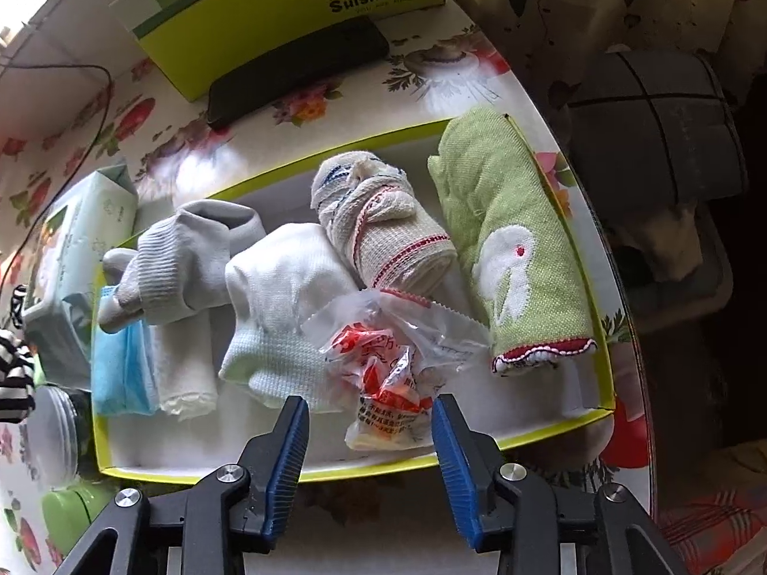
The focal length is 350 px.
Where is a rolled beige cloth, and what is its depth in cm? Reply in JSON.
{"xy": [385, 233], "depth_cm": 14.1}
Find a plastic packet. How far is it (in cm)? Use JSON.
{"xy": [385, 371], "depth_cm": 13.2}
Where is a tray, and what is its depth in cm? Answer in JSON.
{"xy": [345, 472], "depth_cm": 13.6}
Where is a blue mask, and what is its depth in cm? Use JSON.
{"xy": [117, 377], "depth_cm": 17.5}
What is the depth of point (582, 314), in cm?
10.4
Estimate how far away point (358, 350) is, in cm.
13.7
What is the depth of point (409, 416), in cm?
13.1
